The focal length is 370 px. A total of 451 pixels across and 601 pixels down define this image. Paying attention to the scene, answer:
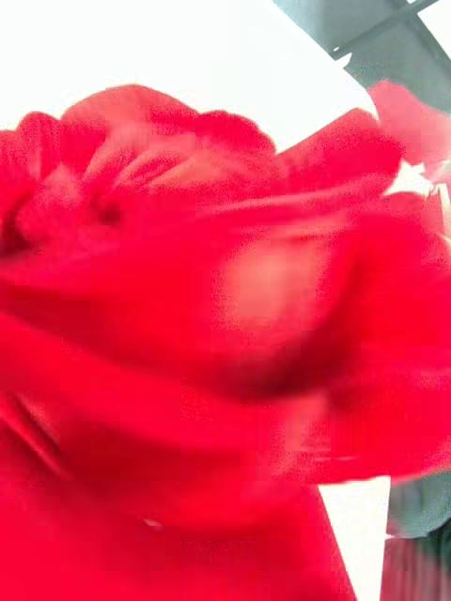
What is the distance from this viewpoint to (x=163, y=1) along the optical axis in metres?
0.240

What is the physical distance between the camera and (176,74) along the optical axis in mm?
247

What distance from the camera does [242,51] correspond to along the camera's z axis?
282 mm

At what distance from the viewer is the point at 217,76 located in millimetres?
268

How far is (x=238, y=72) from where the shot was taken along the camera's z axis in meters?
0.279

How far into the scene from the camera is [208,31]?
262 millimetres

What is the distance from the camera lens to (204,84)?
0.853 feet
